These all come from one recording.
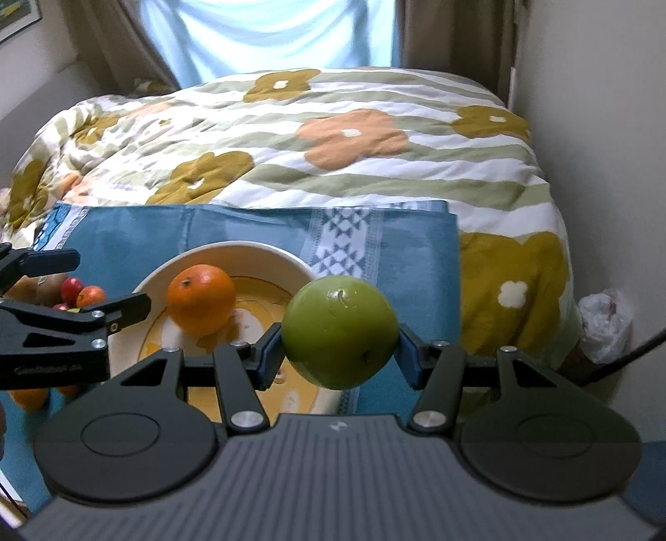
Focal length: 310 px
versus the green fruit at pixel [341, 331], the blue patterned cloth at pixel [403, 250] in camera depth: farther
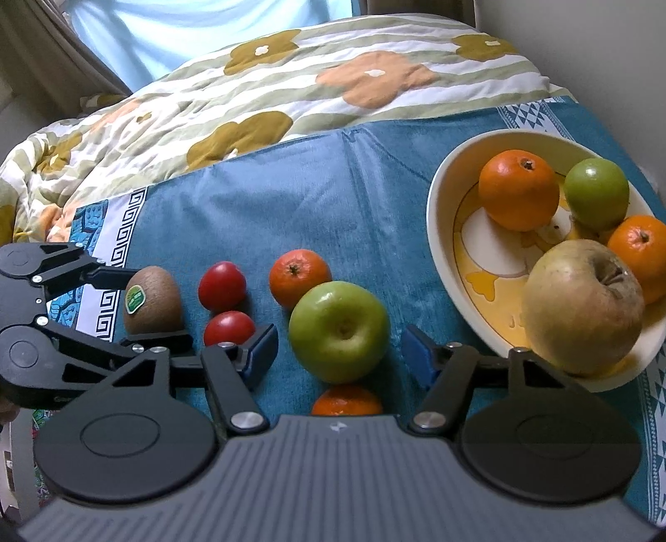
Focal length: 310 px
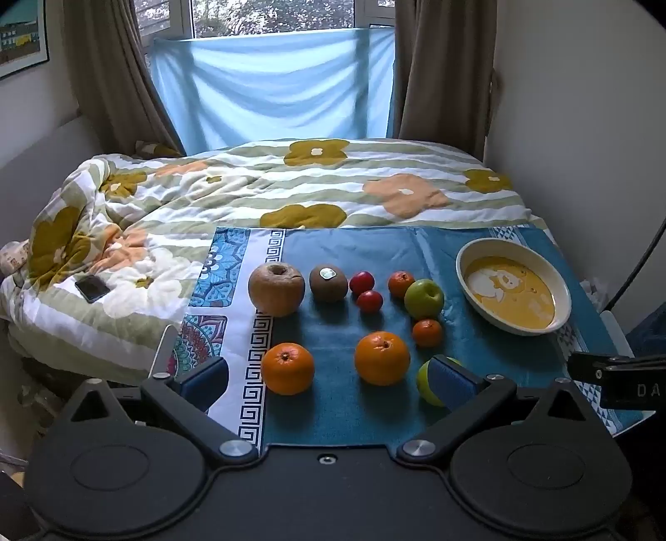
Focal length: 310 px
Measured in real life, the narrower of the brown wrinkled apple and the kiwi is the kiwi.
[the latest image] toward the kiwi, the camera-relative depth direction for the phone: closer
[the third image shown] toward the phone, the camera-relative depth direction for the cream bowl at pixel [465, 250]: farther
